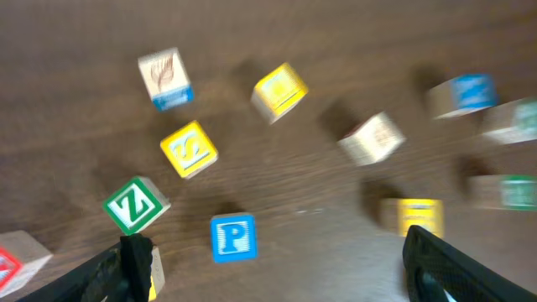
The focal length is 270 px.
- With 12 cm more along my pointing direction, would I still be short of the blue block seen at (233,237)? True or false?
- False
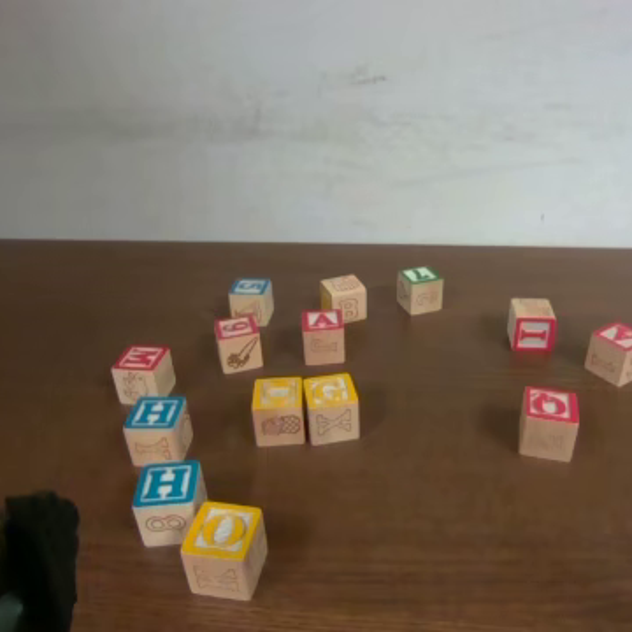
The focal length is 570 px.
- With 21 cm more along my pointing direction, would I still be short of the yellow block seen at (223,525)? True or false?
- False
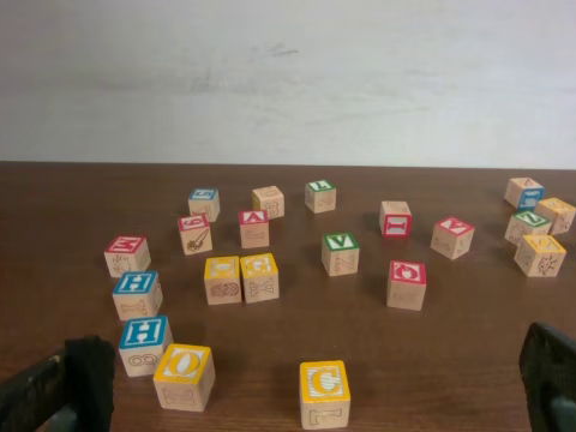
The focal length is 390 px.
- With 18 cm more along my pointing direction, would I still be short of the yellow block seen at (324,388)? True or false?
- False
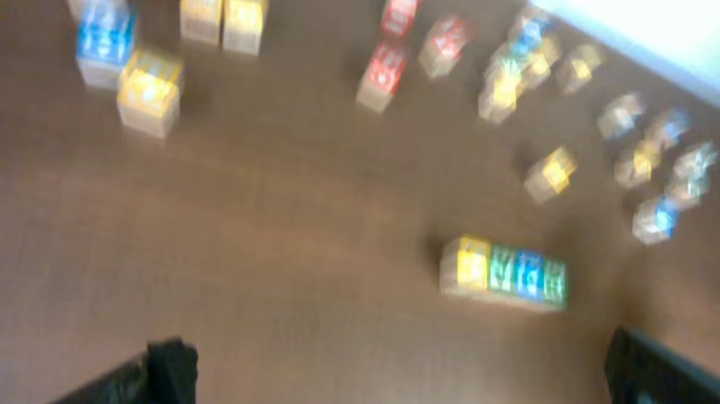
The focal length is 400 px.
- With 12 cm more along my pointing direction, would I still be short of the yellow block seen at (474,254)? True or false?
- True
